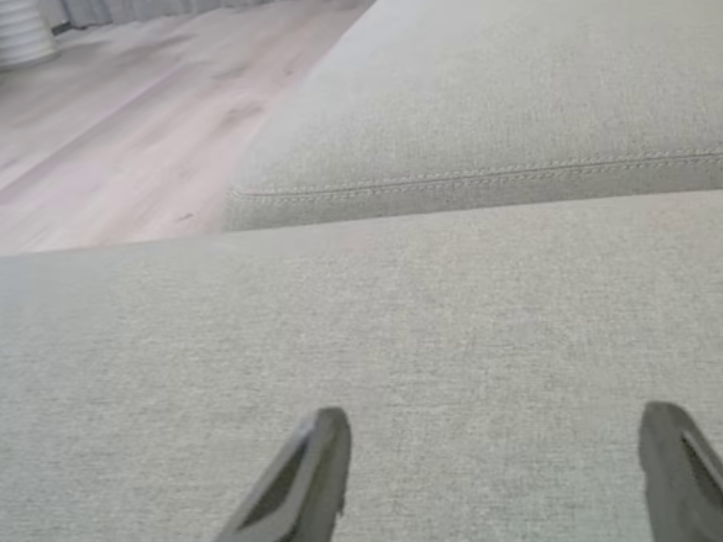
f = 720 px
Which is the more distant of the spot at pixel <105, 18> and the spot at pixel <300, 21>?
The spot at pixel <105, 18>
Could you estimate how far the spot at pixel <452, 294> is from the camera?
11.2 inches
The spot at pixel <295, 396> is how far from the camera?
9.4 inches
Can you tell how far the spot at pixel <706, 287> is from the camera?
10.0 inches
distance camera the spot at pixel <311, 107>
26.0 inches
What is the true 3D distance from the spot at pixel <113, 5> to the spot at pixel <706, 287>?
157.6 inches
